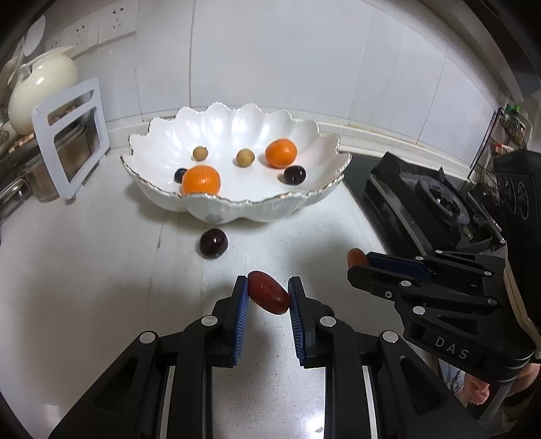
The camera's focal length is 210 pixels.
[request] Jaw opening for the dark round fruit at pixel <213, 242>, in cm? No need to be exact.
[reply] 3 cm
[request] Can you see whether the white scalloped bowl or the dark round fruit at pixel <213, 242> is farther from the camera?
[reply] the white scalloped bowl
